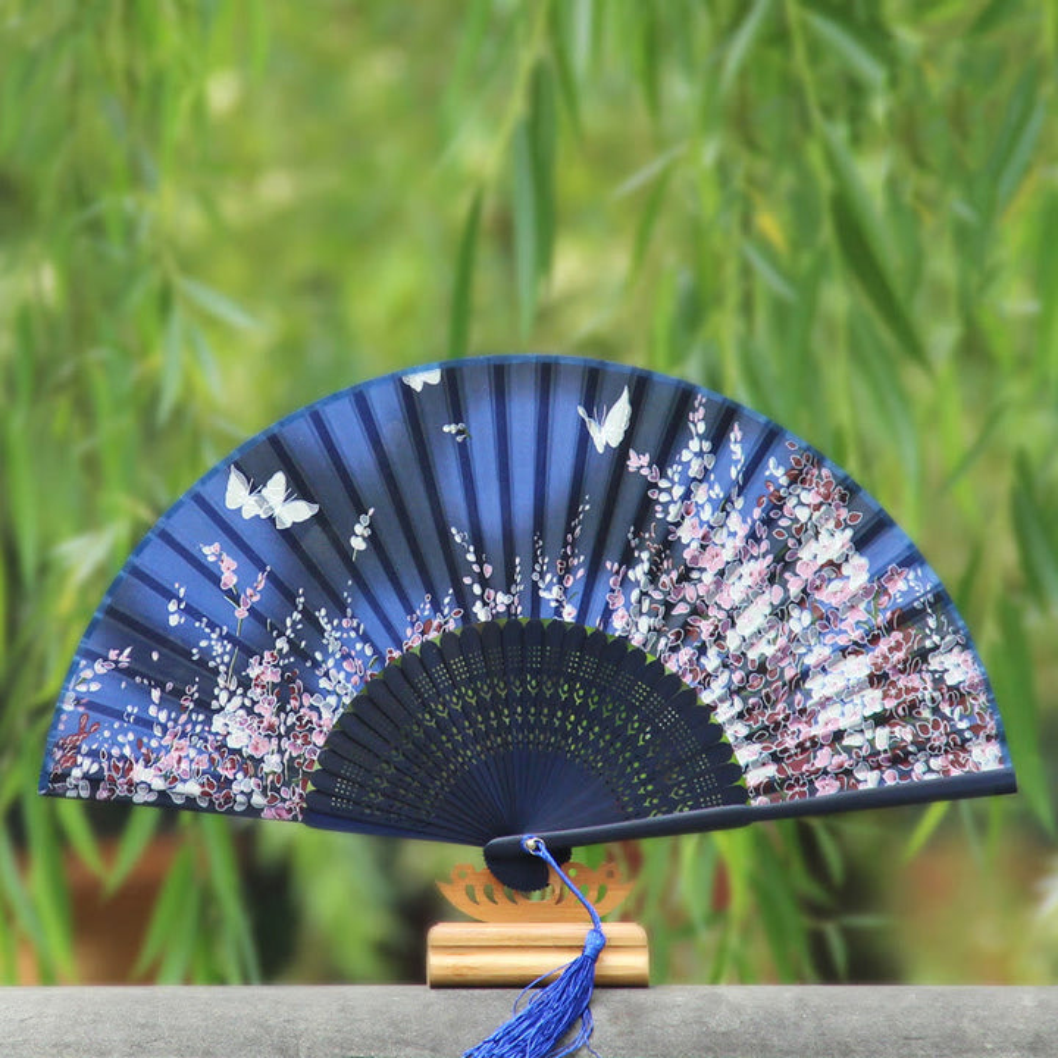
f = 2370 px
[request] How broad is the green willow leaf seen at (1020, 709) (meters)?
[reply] Somewhere near 0.019 meters.
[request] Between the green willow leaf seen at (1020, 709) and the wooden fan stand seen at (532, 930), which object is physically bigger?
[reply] It'd be the green willow leaf.
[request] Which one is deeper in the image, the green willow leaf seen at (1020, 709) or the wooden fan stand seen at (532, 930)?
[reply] The farther one is the green willow leaf.
